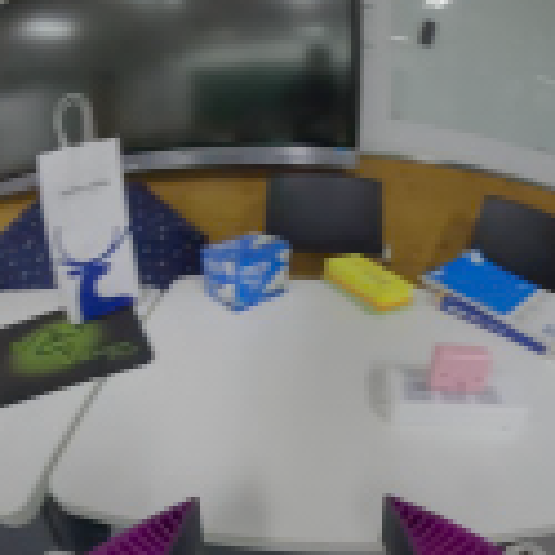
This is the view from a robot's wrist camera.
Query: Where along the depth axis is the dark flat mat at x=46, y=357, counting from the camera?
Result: 48.9 cm.
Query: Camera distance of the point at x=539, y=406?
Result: 40.3 cm.
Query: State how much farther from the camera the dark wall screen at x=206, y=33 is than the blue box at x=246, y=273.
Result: 66.2 cm.
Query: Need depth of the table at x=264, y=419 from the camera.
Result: 39.7 cm.
